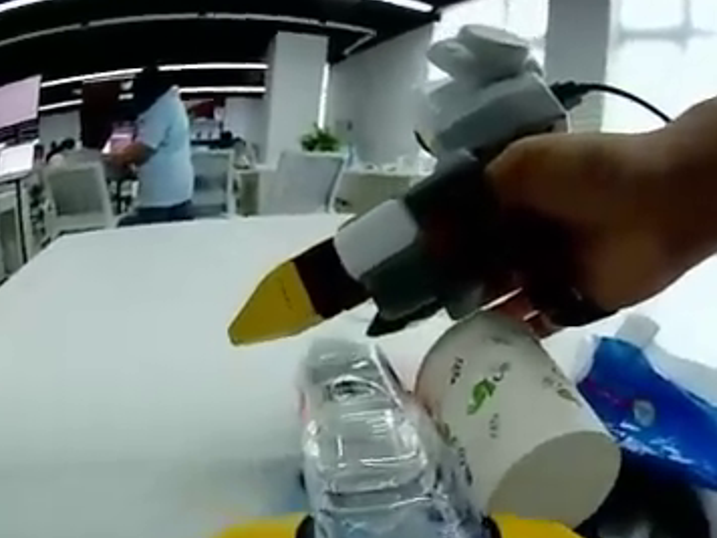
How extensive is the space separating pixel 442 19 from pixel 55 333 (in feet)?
16.154

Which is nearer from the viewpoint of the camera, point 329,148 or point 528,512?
point 528,512

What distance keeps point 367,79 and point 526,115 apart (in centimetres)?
600.7

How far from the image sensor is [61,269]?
1.709 feet

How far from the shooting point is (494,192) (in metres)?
0.154

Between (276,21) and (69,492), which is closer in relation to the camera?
(69,492)

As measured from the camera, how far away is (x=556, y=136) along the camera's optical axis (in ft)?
0.486

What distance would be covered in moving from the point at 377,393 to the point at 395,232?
2.58 inches

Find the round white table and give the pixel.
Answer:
(61, 428)

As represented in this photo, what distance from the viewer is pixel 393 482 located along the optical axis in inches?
5.18

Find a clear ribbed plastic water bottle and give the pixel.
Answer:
(383,488)

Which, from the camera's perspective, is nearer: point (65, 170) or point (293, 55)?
point (65, 170)

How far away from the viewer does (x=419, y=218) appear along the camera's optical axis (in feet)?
0.500

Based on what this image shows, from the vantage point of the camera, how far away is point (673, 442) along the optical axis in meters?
0.165

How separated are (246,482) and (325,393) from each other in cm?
6.7

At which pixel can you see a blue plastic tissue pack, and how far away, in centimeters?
(679,418), 17.8 centimeters

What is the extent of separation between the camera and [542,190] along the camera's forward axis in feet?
0.470

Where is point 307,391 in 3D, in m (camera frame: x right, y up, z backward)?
(-0.023, -0.053, -0.181)

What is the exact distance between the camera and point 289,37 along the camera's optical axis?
16.950ft

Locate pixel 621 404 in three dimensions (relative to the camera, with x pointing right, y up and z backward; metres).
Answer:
(0.142, -0.068, -0.189)
